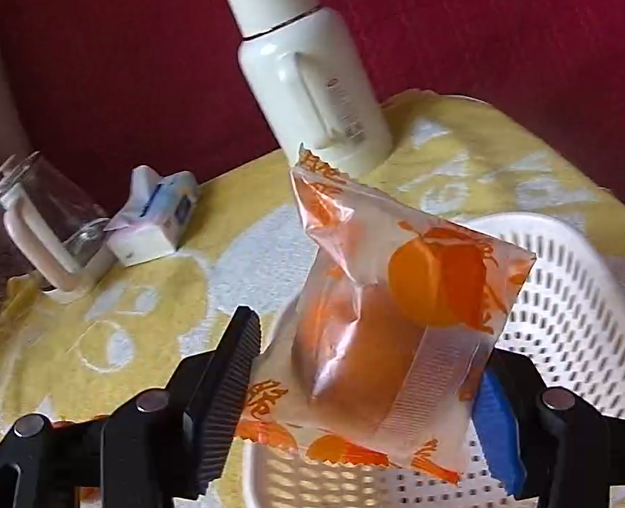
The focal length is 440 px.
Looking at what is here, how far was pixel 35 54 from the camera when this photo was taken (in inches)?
37.65

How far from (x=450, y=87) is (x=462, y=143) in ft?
1.741

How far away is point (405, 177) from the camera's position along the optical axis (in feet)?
1.387

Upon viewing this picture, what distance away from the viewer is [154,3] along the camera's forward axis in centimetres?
87.7

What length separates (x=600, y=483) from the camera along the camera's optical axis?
51mm

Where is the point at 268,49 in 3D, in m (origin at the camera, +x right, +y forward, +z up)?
(-0.047, 0.398, 0.200)

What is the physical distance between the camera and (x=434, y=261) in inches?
3.65

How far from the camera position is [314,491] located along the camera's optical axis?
0.182 metres

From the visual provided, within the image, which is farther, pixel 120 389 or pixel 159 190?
pixel 159 190

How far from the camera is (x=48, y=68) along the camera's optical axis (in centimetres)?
97.0

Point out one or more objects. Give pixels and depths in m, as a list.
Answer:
- white plastic basket [592,310]: 0.170 m

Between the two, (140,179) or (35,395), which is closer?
(35,395)

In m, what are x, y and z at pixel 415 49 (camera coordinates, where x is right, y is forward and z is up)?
(0.217, 0.851, 0.438)

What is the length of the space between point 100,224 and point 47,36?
0.773 metres

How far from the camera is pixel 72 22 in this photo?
910 mm

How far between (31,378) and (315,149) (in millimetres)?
431

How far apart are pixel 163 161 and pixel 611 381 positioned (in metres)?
1.065

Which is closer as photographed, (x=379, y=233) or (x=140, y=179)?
(x=379, y=233)
